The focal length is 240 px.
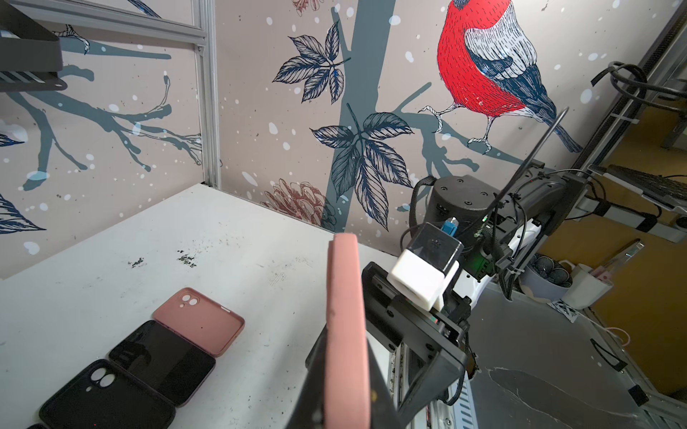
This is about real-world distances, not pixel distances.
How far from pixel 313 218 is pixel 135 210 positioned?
1.637 feet

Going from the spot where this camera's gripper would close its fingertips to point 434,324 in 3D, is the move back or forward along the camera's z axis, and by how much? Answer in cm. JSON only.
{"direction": "forward", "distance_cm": 11.4}

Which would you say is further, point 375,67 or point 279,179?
point 279,179

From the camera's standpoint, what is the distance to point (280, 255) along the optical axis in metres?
0.639

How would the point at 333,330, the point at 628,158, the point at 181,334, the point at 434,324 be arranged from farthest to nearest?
the point at 628,158 → the point at 181,334 → the point at 434,324 → the point at 333,330

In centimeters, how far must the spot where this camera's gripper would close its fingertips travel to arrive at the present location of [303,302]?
47.1

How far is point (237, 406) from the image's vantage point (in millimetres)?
362

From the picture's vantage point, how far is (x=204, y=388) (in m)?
0.370

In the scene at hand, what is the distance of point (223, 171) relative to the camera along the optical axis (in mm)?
864

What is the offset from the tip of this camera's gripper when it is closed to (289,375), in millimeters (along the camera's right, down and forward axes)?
(-89, 214, 318)

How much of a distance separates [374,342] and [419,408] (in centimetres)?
33.8

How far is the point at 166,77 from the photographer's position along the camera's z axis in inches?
24.70

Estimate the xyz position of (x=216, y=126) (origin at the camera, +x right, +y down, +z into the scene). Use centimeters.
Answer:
(-41.0, -25.2, 78.8)

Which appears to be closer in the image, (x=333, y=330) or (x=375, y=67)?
(x=333, y=330)

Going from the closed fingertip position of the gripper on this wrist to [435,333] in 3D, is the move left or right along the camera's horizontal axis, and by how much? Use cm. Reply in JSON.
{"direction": "right", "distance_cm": 7.9}

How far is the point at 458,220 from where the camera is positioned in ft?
0.748

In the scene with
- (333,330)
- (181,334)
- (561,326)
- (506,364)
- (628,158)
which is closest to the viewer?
(333,330)

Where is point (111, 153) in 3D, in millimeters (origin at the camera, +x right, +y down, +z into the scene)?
(-536, -120, 562)

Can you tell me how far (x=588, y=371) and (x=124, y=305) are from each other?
985 millimetres

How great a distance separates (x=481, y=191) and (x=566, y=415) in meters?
0.526

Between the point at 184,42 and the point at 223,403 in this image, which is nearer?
the point at 223,403

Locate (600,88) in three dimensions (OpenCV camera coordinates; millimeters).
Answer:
(546, -239, 509)

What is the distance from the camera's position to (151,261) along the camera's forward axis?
20.87 inches

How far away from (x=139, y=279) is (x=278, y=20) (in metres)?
0.638

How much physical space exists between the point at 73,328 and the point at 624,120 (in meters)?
1.092

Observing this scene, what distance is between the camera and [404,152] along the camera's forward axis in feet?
2.154

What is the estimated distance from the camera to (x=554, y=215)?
0.402 m
